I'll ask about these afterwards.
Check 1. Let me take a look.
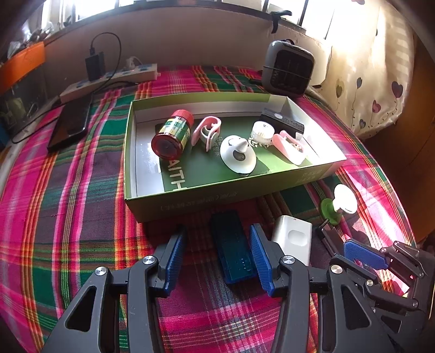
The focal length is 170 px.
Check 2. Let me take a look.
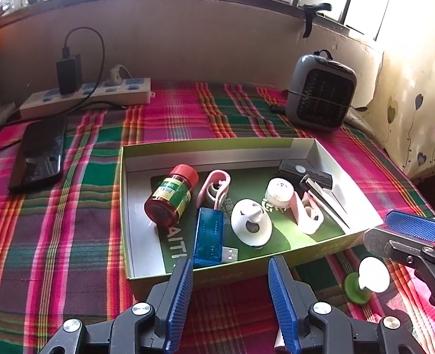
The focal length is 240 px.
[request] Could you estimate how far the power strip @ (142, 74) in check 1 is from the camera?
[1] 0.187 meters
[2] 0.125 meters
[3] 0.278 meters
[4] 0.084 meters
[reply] [3] 0.278 meters
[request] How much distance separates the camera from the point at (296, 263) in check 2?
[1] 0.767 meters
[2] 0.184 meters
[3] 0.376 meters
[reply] [2] 0.184 meters
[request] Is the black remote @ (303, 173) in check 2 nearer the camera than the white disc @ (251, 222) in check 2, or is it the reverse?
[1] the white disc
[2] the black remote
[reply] [1] the white disc
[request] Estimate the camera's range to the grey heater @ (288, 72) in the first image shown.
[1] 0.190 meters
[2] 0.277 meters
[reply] [2] 0.277 meters
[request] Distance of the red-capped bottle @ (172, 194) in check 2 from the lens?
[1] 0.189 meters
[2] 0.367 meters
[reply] [1] 0.189 meters
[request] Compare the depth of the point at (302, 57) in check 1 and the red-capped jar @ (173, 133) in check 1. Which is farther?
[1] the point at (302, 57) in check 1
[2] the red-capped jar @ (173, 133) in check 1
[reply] [1] the point at (302, 57) in check 1
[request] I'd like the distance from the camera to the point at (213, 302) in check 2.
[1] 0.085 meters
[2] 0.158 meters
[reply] [2] 0.158 meters
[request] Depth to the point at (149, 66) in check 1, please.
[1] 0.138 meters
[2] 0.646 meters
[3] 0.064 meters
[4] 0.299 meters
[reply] [4] 0.299 meters
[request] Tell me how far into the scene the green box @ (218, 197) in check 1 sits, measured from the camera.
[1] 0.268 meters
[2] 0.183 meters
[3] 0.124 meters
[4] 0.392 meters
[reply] [3] 0.124 meters
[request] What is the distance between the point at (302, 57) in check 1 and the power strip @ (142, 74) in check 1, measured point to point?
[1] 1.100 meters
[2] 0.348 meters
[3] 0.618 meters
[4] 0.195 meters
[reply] [2] 0.348 meters
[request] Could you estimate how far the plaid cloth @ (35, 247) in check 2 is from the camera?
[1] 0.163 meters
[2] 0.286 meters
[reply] [1] 0.163 meters
